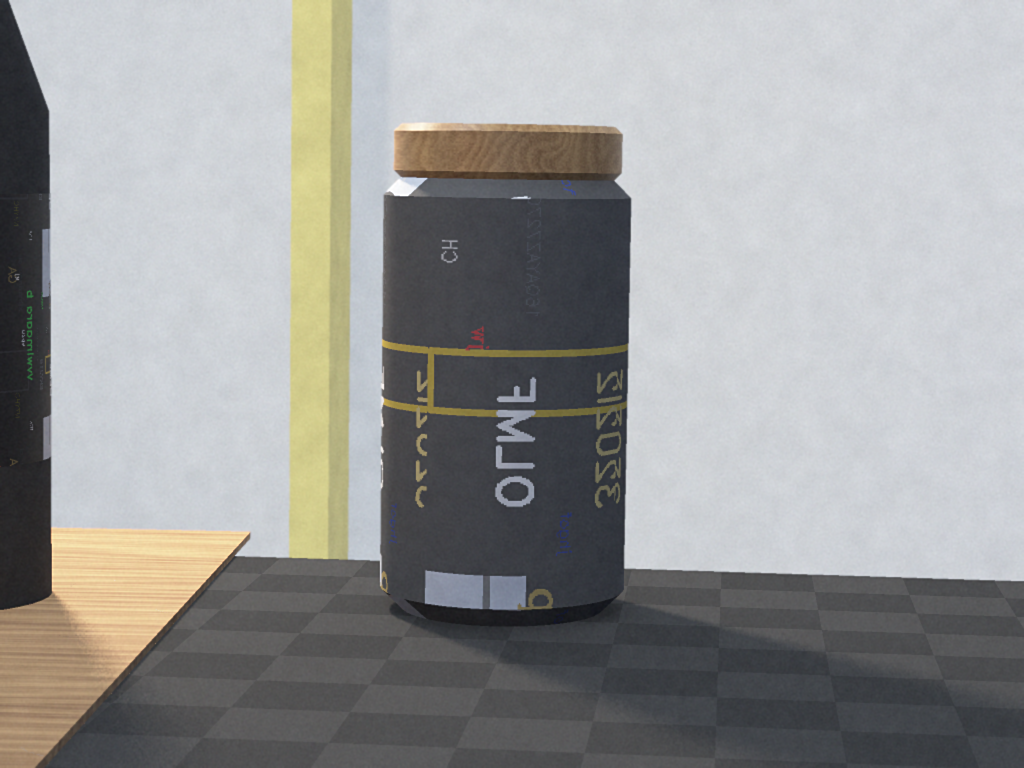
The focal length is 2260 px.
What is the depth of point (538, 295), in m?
0.61
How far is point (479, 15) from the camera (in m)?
3.88
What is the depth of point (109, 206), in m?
4.16
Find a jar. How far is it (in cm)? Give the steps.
Position in the image: (504, 373)
Edges: (500, 626), (508, 124)
Span in the image = sqrt((508 - 500)^2 + (626 - 124)^2) = 502 px
True span ≈ 13.8 cm
Distance from the camera = focal length * true span / span in the image = 2260 * 13.8 / 502 = 62.1 cm
